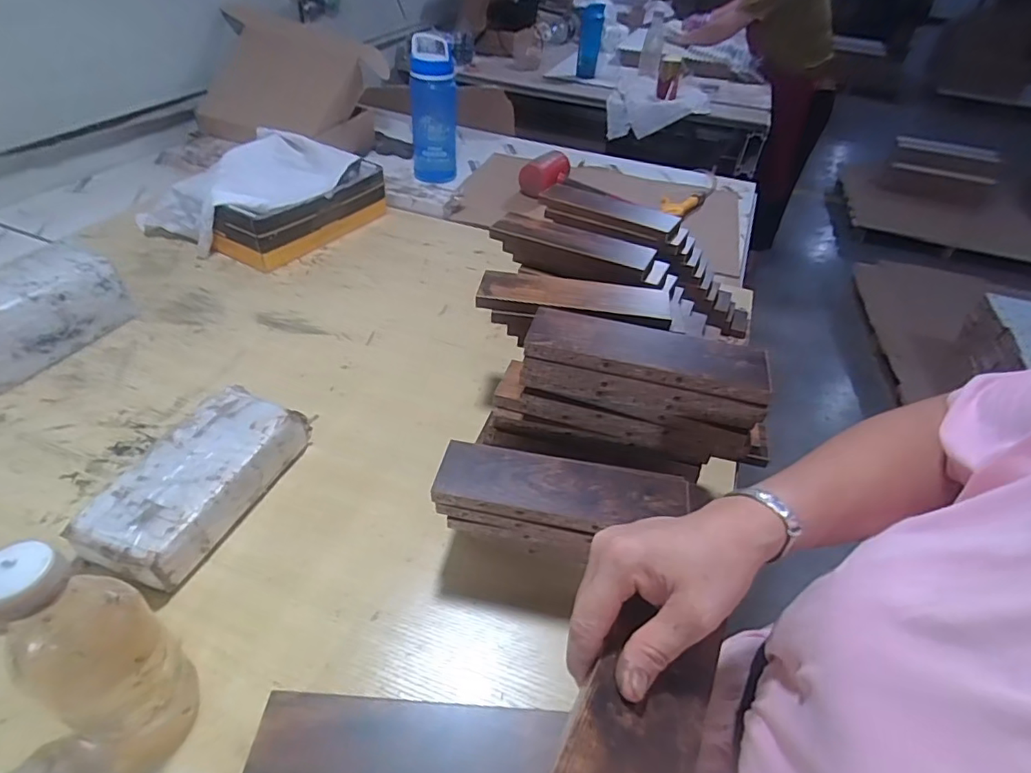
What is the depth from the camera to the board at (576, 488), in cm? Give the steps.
Opposite edges: (436, 472), (689, 511)
True size across the line of sight ~ 22.4 cm
Size in pixels = sqrt((689 - 436)**2 + (511 - 472)**2) = 256 px
Focal length ~ 540 px
Distance from the camera = focal length * true size / size in pixels = 540 * 22.4 / 256 = 47.2 cm
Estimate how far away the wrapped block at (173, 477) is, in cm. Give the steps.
Opposite edges: (266, 400), (108, 570)
True size across the line of sight ~ 24.1 cm
Size in pixels = sqrt((266 - 108)**2 + (570 - 400)**2) = 232 px
Distance from the camera = focal length * true size / size in pixels = 540 * 24.1 / 232 = 56.1 cm
